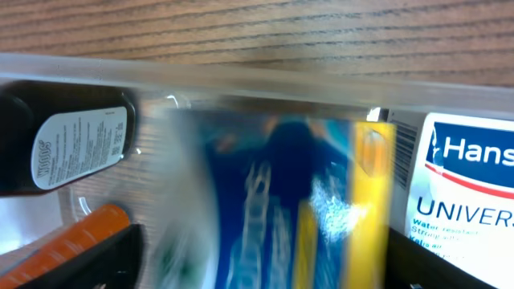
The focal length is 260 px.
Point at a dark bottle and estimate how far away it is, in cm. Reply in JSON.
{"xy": [68, 121], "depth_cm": 11.5}
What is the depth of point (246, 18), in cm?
14.6
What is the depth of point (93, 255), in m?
0.069
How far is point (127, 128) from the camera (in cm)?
15.9
